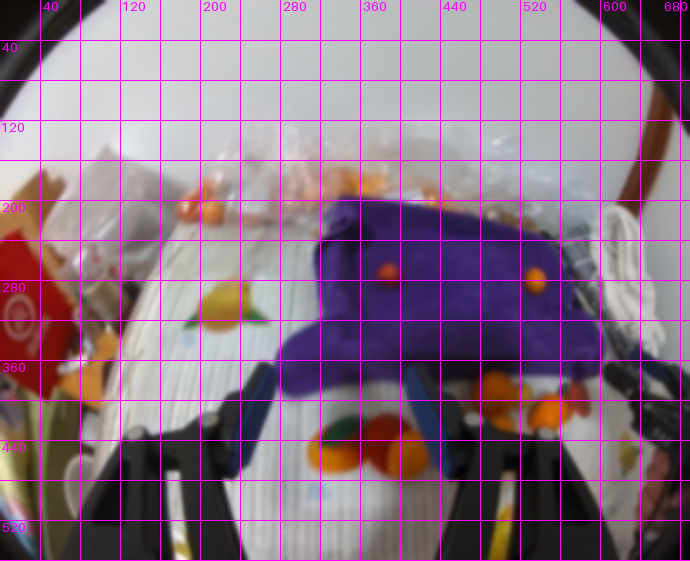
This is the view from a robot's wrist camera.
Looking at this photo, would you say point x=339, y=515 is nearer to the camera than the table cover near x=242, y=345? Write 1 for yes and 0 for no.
1
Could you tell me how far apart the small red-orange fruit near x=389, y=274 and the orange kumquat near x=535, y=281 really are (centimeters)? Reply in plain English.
Around 20.1 centimeters.
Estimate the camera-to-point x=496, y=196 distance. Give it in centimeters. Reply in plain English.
32.6 centimeters or so.
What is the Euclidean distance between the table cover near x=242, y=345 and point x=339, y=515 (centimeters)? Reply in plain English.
Estimated: 16.2 centimeters.
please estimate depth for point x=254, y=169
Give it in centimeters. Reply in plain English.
Approximately 28.3 centimeters.
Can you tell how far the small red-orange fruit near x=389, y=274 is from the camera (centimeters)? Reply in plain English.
Around 25.7 centimeters.
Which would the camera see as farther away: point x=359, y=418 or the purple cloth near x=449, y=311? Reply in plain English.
That's the purple cloth near x=449, y=311.
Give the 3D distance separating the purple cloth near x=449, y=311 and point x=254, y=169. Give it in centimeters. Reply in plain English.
It's about 27.6 centimeters.
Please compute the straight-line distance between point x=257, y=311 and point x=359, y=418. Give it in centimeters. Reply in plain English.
Estimated: 13.4 centimeters.
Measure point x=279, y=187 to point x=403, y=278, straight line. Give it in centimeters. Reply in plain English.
18.0 centimeters or so.
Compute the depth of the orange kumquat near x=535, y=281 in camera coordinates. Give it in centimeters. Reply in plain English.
27.2 centimeters from the camera.
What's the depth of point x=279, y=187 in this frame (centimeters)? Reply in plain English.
I'd estimate 29.2 centimeters.
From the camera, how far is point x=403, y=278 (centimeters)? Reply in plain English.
Close to 27.9 centimeters.
